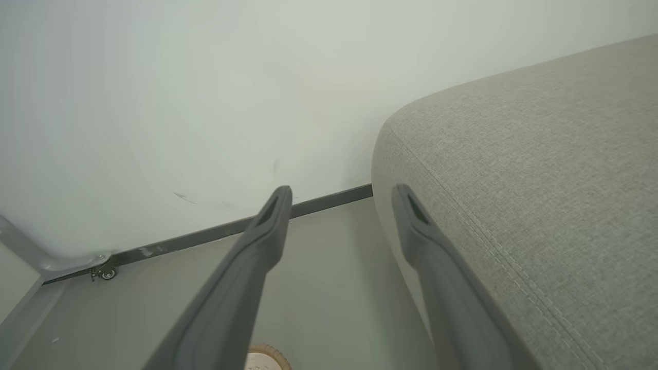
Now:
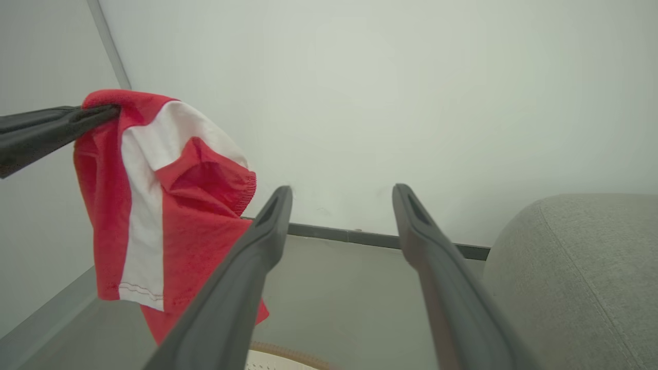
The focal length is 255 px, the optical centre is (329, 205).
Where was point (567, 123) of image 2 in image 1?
[397, 44]
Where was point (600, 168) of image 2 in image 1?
[439, 78]
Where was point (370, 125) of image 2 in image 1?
[227, 97]
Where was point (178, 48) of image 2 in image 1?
out of view
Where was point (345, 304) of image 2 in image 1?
[275, 282]
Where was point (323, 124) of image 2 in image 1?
[177, 111]
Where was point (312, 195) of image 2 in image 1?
[203, 191]
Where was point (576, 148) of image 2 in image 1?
[413, 65]
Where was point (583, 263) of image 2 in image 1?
[419, 150]
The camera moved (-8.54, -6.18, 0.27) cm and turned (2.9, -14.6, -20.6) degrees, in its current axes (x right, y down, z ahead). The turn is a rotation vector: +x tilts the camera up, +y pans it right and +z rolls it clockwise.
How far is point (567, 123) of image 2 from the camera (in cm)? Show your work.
Same point in image 1: (397, 44)
Lens distortion: too large to triangulate
Estimated depth ≈ 49.2 cm
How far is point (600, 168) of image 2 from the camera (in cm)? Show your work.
Same point in image 1: (439, 78)
Lens distortion: too large to triangulate
Estimated depth ≈ 51.6 cm
